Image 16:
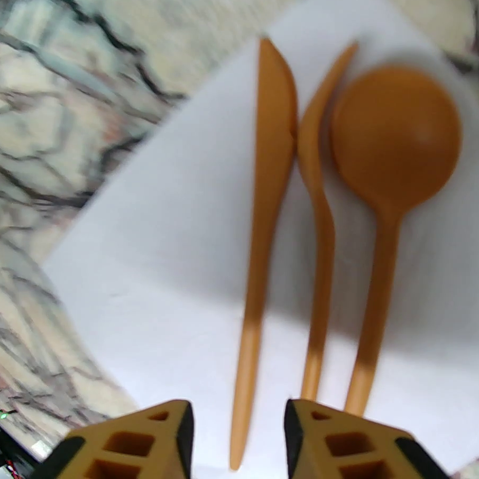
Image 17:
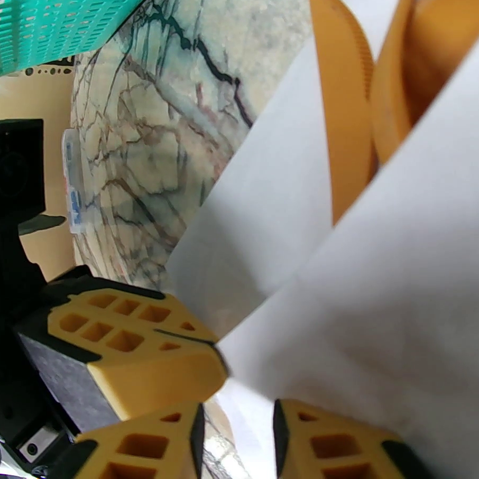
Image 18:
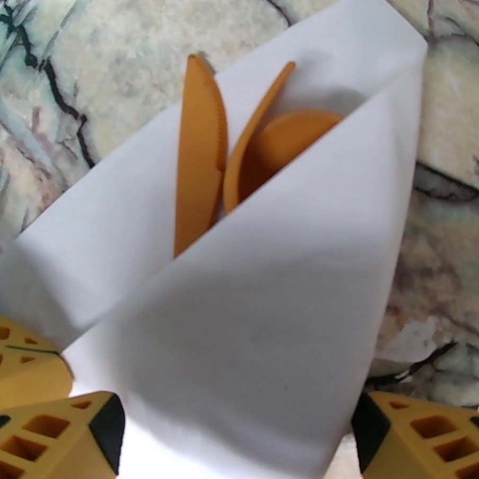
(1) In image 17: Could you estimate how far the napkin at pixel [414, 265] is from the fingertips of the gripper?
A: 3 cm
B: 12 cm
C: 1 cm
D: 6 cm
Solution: D
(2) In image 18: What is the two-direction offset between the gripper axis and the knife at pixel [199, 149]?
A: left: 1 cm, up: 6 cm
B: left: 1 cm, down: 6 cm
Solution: A
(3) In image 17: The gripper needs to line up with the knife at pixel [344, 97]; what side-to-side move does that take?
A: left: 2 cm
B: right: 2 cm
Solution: B
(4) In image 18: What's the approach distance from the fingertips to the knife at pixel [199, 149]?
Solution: 4 cm
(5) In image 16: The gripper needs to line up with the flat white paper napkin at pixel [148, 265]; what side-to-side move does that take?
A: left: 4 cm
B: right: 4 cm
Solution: A
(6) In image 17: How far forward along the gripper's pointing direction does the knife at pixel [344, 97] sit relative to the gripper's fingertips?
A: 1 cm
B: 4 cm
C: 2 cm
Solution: C
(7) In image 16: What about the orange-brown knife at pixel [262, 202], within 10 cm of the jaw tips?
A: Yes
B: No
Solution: A
